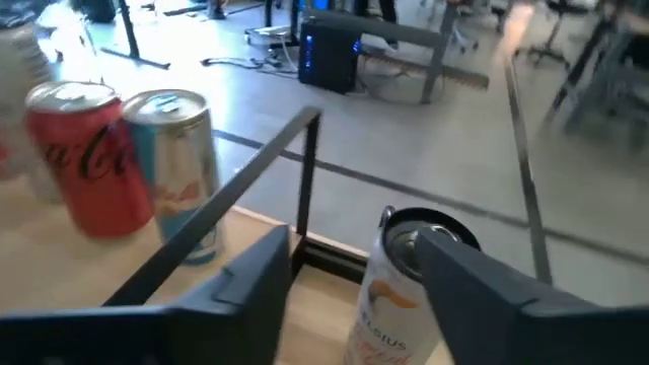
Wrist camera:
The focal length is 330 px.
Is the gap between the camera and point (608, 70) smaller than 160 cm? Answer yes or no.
No
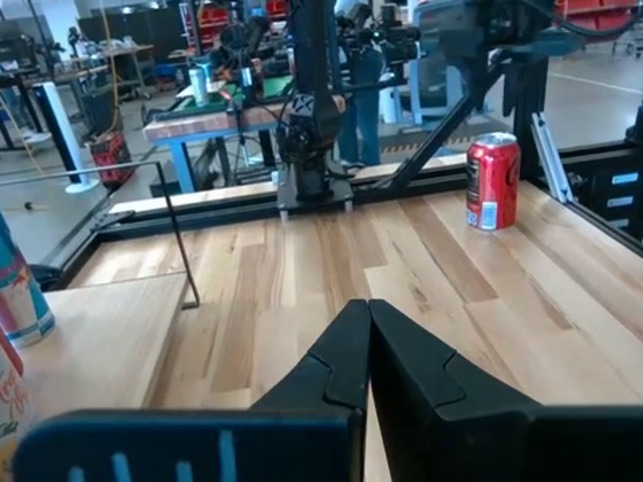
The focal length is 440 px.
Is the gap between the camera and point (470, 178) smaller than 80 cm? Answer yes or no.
Yes
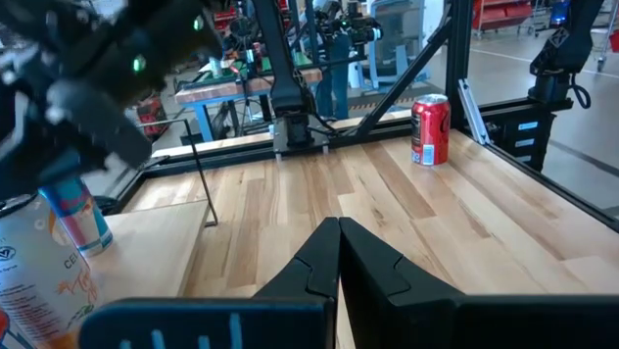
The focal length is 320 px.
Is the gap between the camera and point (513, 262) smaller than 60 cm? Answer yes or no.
Yes
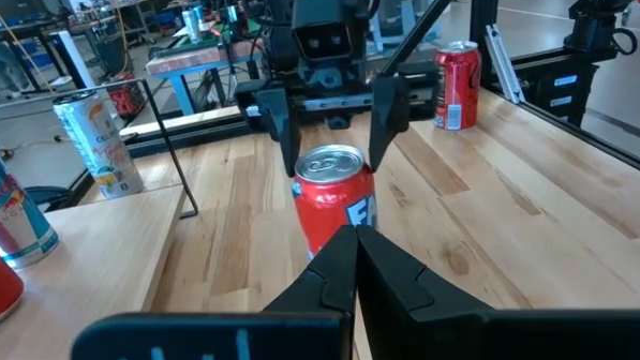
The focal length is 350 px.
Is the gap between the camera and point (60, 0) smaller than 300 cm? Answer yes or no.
No
